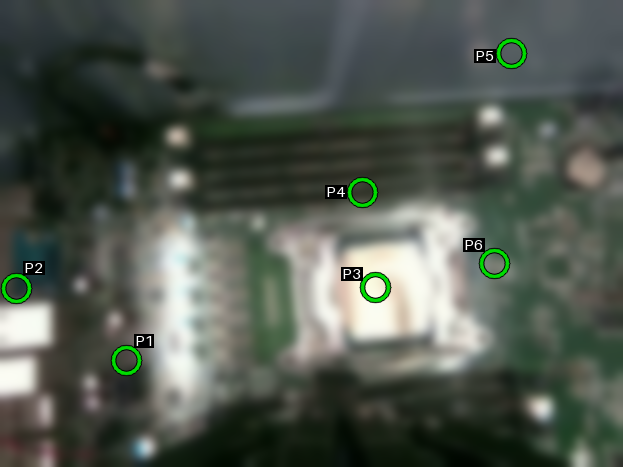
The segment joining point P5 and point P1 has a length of 8 inches.
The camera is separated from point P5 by 6 inches.
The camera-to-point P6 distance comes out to 8 inches.
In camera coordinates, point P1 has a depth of 7 inches.
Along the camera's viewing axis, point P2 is 6 inches out.
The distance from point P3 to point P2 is 6 inches.
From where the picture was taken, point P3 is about 7 inches away.
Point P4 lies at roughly 7 inches from the camera.
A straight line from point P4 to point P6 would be 3 inches long.
